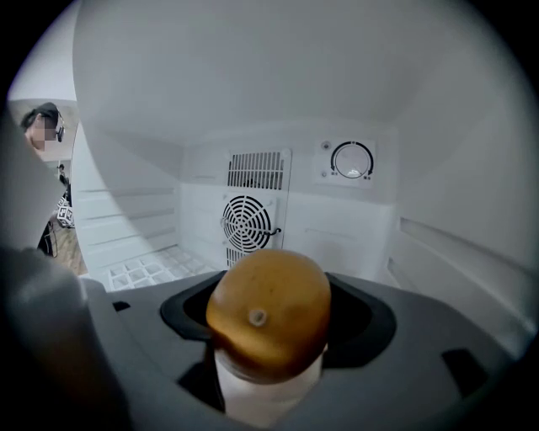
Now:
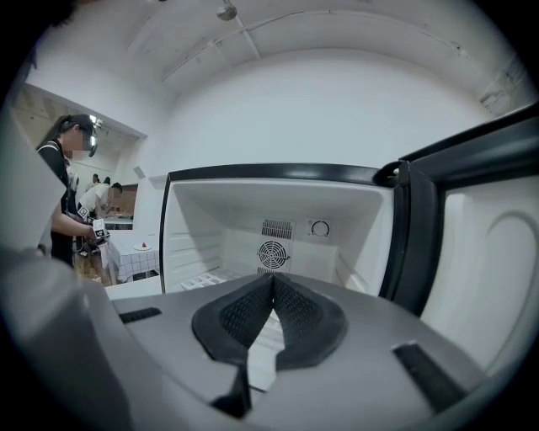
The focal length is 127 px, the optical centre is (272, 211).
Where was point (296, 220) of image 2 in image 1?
[292, 145]
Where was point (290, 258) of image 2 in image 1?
[282, 231]
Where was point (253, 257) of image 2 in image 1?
[216, 228]
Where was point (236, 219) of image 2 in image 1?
[193, 166]
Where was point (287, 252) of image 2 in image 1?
[274, 218]
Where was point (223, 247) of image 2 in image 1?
[180, 215]
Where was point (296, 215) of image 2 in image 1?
[291, 134]
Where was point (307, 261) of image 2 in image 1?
[320, 240]
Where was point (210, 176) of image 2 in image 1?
out of view
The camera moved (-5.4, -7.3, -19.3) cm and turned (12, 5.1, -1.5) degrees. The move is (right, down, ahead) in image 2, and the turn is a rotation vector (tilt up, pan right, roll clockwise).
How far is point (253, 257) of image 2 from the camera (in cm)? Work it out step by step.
In image 1: (216, 228)
Lens distortion: small
Corrected for the turn = (216, 228) rotated by (-12, -5.1, 1.5) degrees = (198, 256)
Shift in x = 198 - 253 = -55 px
Pixels from centre = 198 - 272 = -74 px
Depth = (focal length × move right - pixels from centre × move ahead) / shift = (127 × (-5.4) - (-74) × (-19.3)) / (-55) = (-685.8 - 1428.2) / (-55) = -2114 / (-55) = 38.4 cm
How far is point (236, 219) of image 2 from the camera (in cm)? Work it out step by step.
In image 1: (193, 166)
Lens distortion: too large to triangulate
Estimated depth ≈ 41.3 cm
